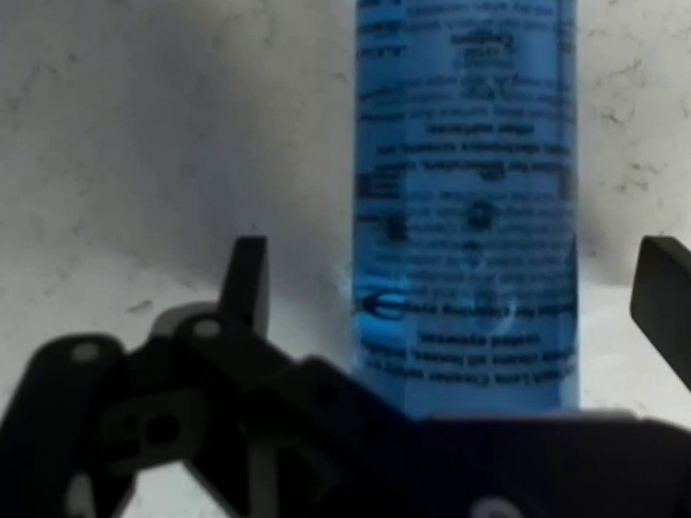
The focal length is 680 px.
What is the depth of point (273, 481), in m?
0.099
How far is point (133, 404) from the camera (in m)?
0.110
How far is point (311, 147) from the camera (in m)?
0.170
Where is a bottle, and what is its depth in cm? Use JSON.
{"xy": [466, 283], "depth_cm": 12.3}
